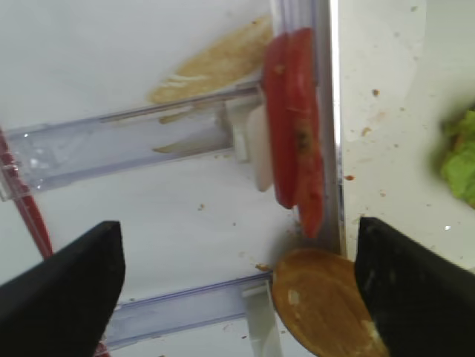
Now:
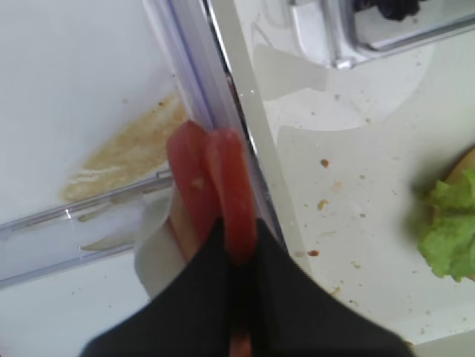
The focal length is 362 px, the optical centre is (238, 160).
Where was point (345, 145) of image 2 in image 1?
[394, 78]
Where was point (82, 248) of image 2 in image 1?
[154, 149]
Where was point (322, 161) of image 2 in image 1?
[373, 91]
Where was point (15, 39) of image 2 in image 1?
out of view
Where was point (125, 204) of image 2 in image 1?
[202, 112]
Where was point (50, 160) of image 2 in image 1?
[149, 61]
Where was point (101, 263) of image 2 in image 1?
[169, 167]
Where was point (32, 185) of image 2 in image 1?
[128, 83]
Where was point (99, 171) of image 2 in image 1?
[188, 78]
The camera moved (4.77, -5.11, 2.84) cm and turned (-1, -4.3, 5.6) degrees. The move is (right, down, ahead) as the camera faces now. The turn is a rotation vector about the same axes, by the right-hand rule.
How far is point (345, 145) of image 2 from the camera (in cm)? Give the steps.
In image 1: (394, 78)
Lens distortion: small
With the camera's turn undone = (394, 78) rotated by (1, 4.3, -5.6) degrees = (419, 51)
Disparity in y = 51 − 145 = -94 px
Pixels from centre = 51 − 160 = -109 px
Depth = (focal length × move down − pixels from centre × move ahead) / disparity = (362 × (-5.11) − (-109) × 2.84) / (-94) = (-1849.82 − (-309.56)) / (-94) = -1540.26 / (-94) = 16.4 cm
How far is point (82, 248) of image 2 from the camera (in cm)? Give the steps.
In image 1: (154, 149)
Lens distortion: small
With the camera's turn undone = (154, 149) rotated by (1, 4.3, -5.6) degrees = (181, 150)
Disparity in x = 181 − 82 = 99 px
Pixels from centre = 181 − 238 = -57 px
Depth = (focal length × move right − pixels from centre × move ahead) / disparity = (362 × 4.77 − (-57) × 2.84) / 99 = (1726.74 − (-161.88)) / 99 = 1888.62 / 99 = 19.1 cm
